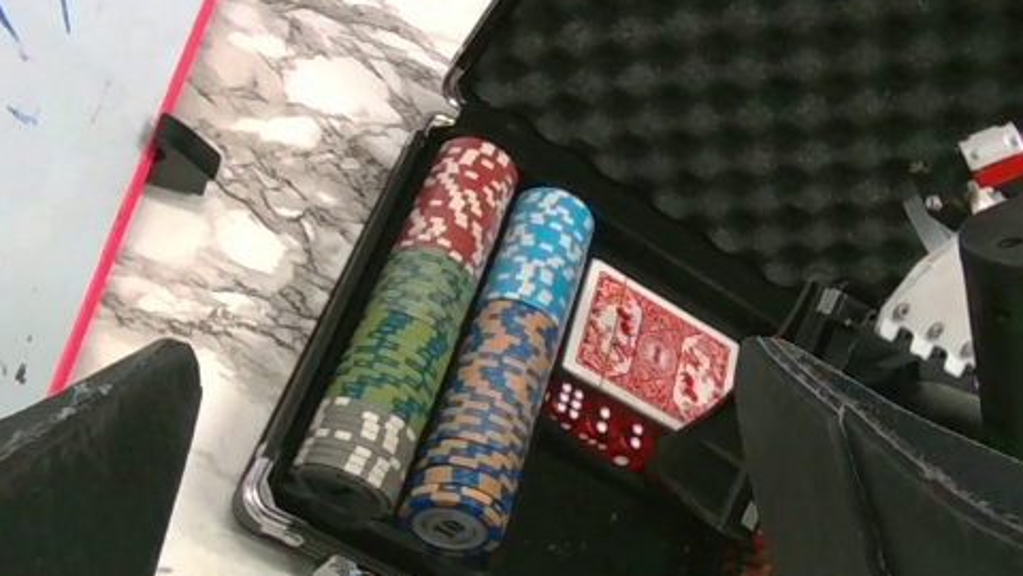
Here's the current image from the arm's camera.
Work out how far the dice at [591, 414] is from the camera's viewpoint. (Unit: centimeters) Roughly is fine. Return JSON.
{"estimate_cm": 40}

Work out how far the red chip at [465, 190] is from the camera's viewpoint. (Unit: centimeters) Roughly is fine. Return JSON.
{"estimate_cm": 40}

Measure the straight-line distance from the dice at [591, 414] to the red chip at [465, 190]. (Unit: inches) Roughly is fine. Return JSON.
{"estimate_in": 4}

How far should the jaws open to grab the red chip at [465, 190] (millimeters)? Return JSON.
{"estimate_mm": 37}

